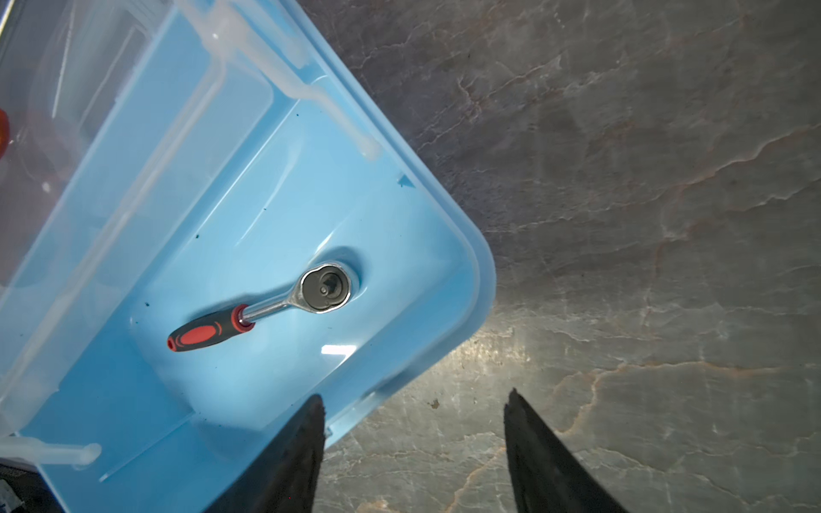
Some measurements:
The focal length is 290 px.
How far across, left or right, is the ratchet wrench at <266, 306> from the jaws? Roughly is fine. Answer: Left by 10 cm.
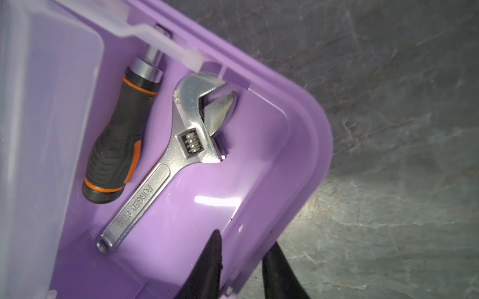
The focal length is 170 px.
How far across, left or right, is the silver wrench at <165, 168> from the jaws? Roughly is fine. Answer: Left by 6 cm.
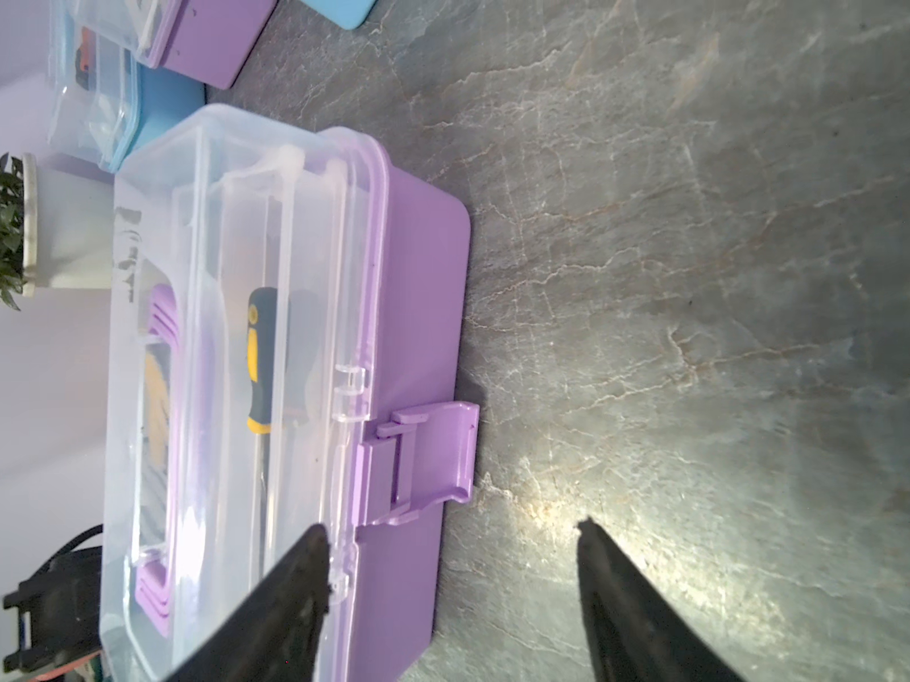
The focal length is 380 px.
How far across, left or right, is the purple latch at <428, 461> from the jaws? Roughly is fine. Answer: Left by 1 cm.
